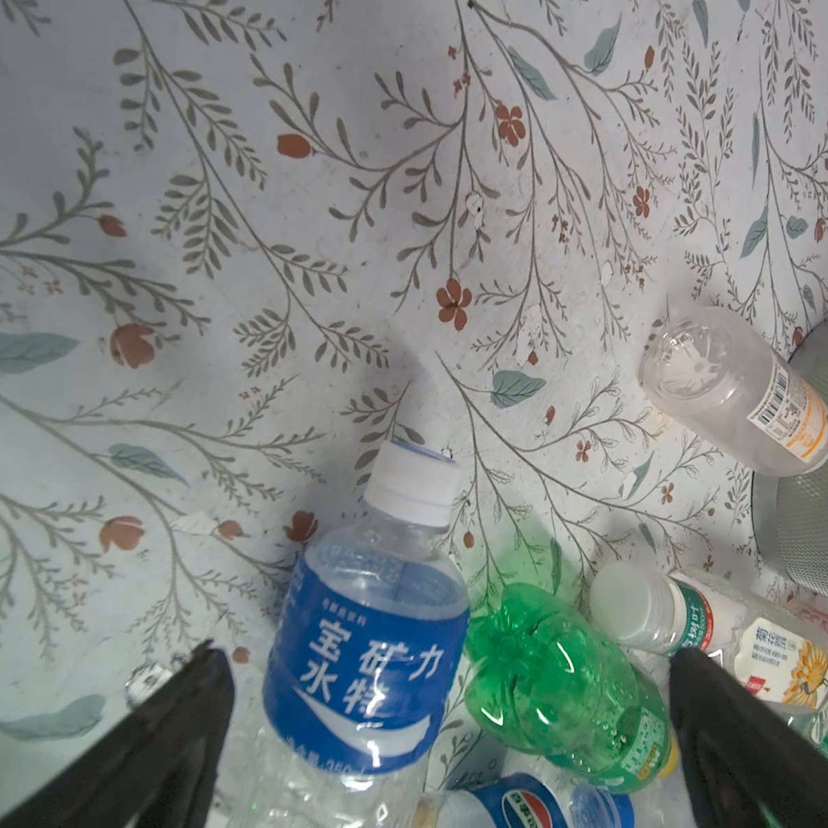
Query: If the image is given a quarter turn counterclockwise, would the white-labelled bottle at (713,375) end up below or above the green bottle at (561,697)?
Result: Above.
Query: Should I tell a person facing the camera to turn to their left from the white-labelled bottle at (713,375) to find the green bottle at (561,697)?
Result: No.
Query: If the wrist turned the camera away from the sunflower-label bottle at (653,610), would it be turning right or left?
Result: Left.
Query: In the camera view, which side of the sunflower-label bottle at (653,610), left or right, faces away from the gripper?
Result: Right.
